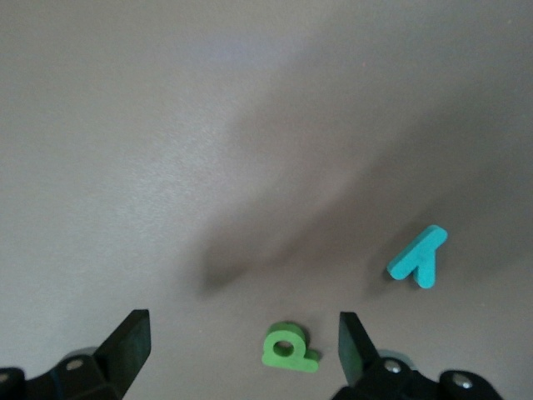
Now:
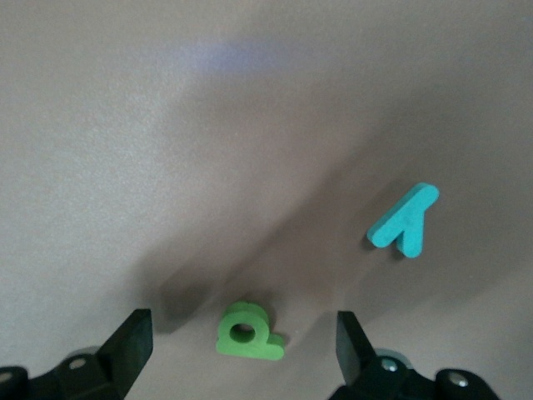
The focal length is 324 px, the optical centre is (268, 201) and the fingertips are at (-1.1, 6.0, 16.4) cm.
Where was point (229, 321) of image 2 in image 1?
[273, 339]
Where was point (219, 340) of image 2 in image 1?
[264, 354]
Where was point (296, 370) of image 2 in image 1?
[328, 382]
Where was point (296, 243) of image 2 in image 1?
[327, 274]
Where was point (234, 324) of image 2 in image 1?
[276, 341]
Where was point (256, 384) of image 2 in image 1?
[295, 393]
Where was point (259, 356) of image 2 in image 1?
[297, 368]
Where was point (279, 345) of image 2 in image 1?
[314, 360]
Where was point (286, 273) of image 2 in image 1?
[319, 299]
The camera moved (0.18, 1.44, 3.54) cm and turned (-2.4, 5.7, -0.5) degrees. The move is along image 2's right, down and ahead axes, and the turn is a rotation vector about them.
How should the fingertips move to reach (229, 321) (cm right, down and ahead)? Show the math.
In image 1: (273, 339)
Lens distortion: small
Without the rotation = (273, 339) rotated by (2.4, -5.7, 0.5) degrees = (240, 324)
Shift in x = 240 − 229 = 11 px
Pixels from centre = 240 − 268 = -28 px
Depth = (focal length × move right − pixels from centre × move ahead) / shift = (324 × 0.18 − (-28) × 3.54) / 11 = (58.32 − (-99.12)) / 11 = 157.44 / 11 = 14.3 cm
Right of the camera = (x − centre x) × depth / focal length = (229 − 268) × 14.3 / 324 = -1.7 cm
Down from the camera = (y − centre y) × depth / focal length = (321 − 201) × 14.3 / 324 = 5.3 cm
From the fingertips = (right, down, depth) − fingertips = (-1.7, 5.3, 14.3) − (-1.1, 6.0, 16.4) = (-0.6, -0.7, -2.1) cm
Would the fingertips close on that exact spot? yes
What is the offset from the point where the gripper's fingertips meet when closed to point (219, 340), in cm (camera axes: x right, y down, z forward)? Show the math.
In image 1: (264, 354)
Lens distortion: small
Without the rotation = (264, 354) rotated by (2.4, -5.7, 0.5) degrees = (231, 338)
Shift in x = 231 − 219 = 12 px
Pixels from centre = 231 − 268 = -37 px
Depth = (focal length × move right − pixels from centre × move ahead) / shift = (324 × 0.18 − (-37) × 3.54) / 12 = (58.32 − (-130.98)) / 12 = 189.3 / 12 = 15.8 cm
Right of the camera = (x − centre x) × depth / focal length = (219 − 268) × 15.8 / 324 = -2.4 cm
Down from the camera = (y − centre y) × depth / focal length = (340 − 201) × 15.8 / 324 = 6.8 cm
From the fingertips = (right, down, depth) − fingertips = (-2.4, 6.8, 15.8) − (-1.1, 6.0, 16.4) = (-1.3, 0.8, -0.6) cm
Would the fingertips close on that exact spot? yes
